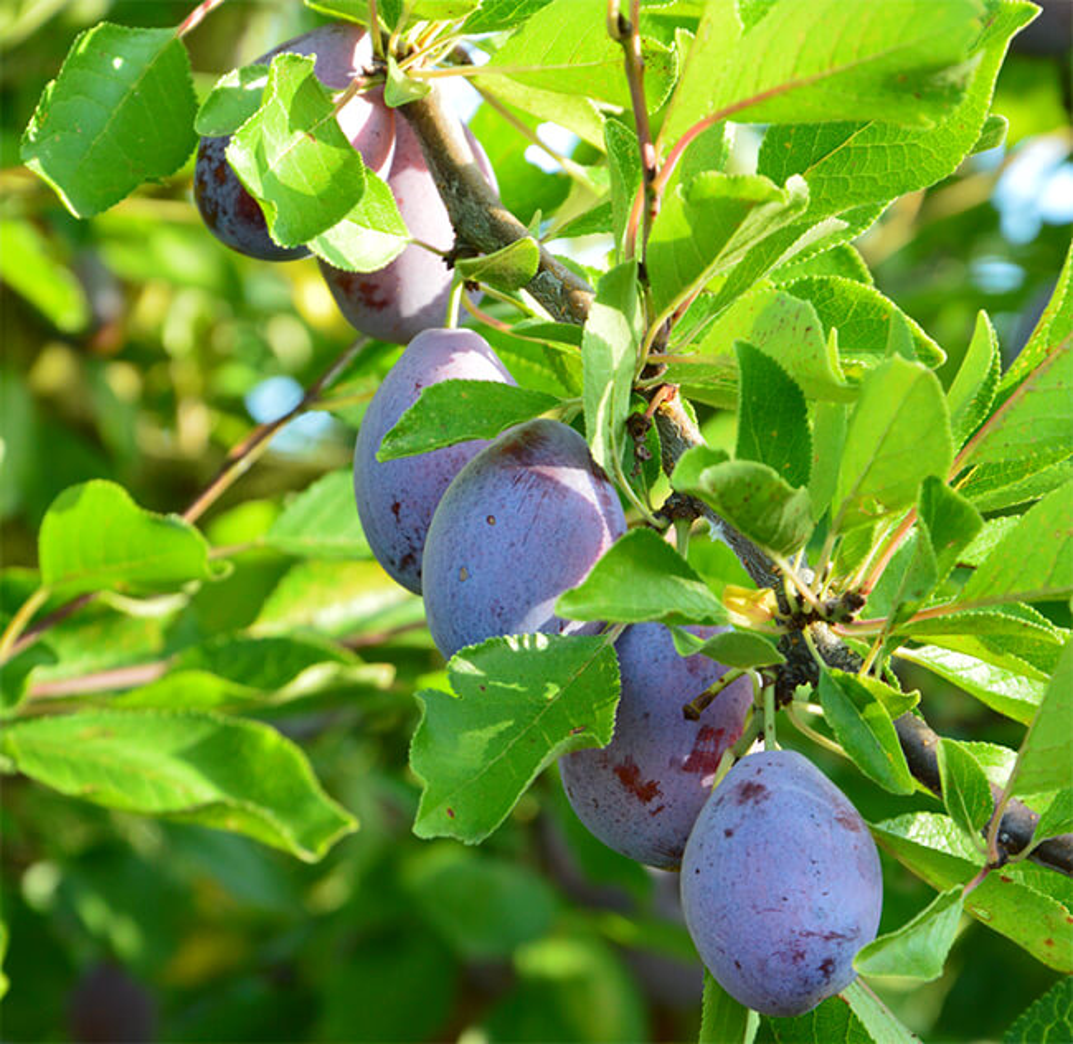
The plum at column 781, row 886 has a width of 3.5 cm.
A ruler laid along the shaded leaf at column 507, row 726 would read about 4.7 cm.
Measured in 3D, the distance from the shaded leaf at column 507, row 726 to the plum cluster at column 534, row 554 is 3.2 cm.
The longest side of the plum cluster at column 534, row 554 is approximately 20.3 cm.
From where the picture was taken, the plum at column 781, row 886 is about 35.4 cm away.
